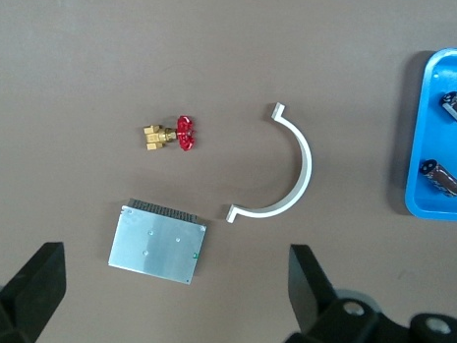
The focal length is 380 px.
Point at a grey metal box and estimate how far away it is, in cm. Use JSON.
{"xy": [159, 239], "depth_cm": 57.2}
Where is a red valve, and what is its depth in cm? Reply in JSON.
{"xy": [185, 126], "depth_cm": 55.1}
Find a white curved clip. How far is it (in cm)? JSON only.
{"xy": [290, 200], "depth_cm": 58.6}
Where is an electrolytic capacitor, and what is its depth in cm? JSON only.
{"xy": [440, 178], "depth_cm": 58.5}
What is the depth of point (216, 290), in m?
0.625
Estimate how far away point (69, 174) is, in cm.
59.6
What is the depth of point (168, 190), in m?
0.603
